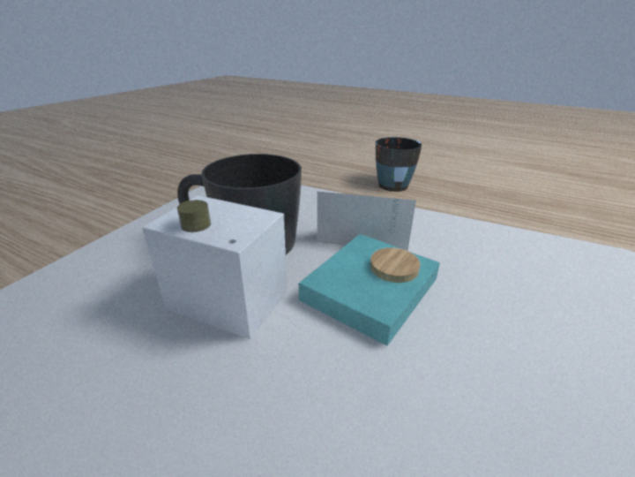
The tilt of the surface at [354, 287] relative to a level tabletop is 0 degrees.
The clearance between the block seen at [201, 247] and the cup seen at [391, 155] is 213mm.
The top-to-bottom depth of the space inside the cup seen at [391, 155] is 53mm.
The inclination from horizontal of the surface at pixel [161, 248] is 90 degrees.
